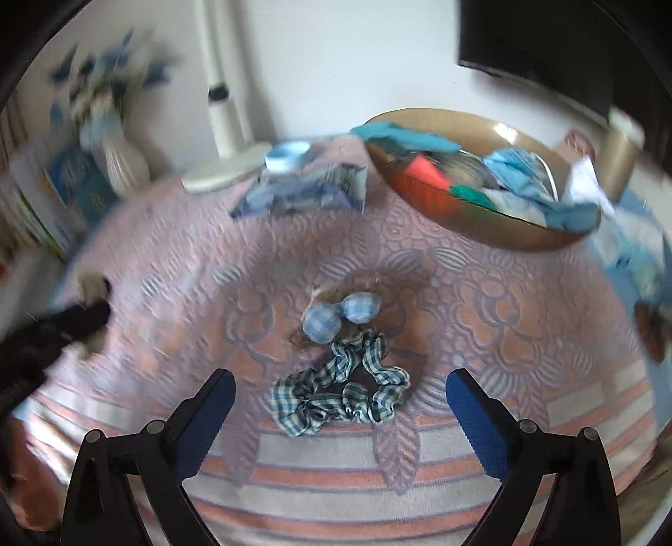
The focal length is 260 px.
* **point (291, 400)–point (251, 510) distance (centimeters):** 8.0
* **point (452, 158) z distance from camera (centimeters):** 22.7
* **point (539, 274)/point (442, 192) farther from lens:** point (539, 274)
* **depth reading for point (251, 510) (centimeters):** 10.9
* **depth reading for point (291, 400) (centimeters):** 13.2
